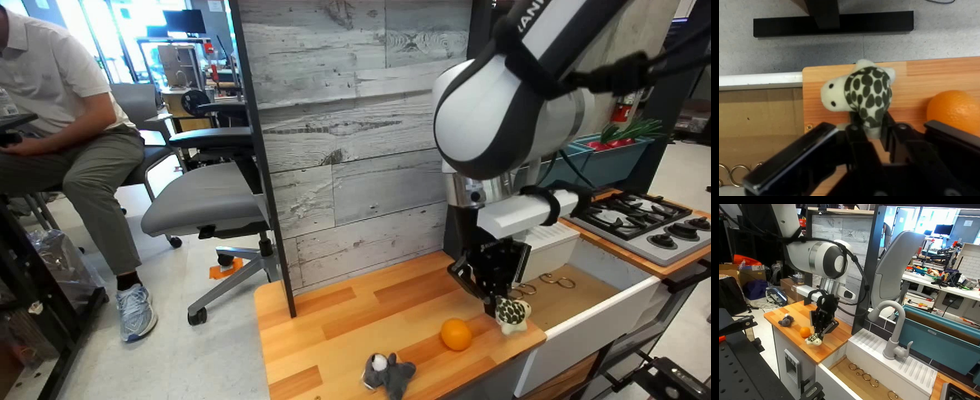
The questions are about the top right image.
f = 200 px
Camera distance of the turtle plush at (870, 90) (cm)? Number only.
Answer: 13.9
Could you check if the orange ball at (955, 110) is closer to the camera than 9 cm?
Answer: No.
How far is the point at (874, 45) from where the picture was taken (cm)? Number only.
Answer: 79.4
From the camera's point of view, is the point at (962, 16) or the point at (902, 105) farther away?
Answer: point at (962, 16)
Say which is nearer to the lens: the point at (749, 157) or the point at (936, 167).
Answer: point at (936, 167)
Can you tell if the point at (971, 28) is closer to the camera than the point at (870, 133)?
Answer: No.
